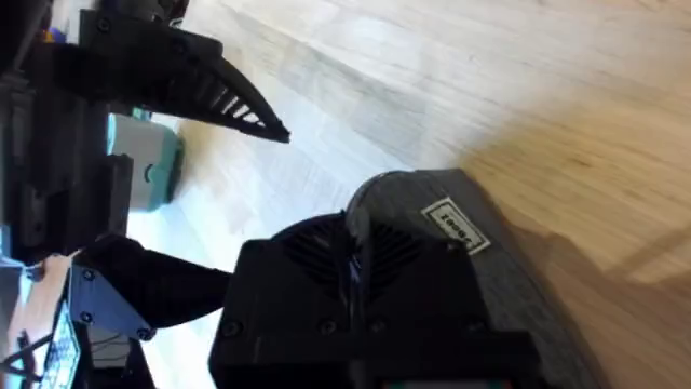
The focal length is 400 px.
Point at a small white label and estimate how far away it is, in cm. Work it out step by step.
Pixel: (443, 212)
Endpoints: (434, 204), (480, 250)
Span in the image = sqrt((480 - 434)**2 + (250 - 204)**2) = 65 px
Physical span ~ 3.6 cm
Depth = focal length * physical span / span in the image = 400 * 3.6 / 65 = 22.2 cm
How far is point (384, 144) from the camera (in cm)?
32.1
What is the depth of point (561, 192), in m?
0.226
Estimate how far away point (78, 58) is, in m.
0.182
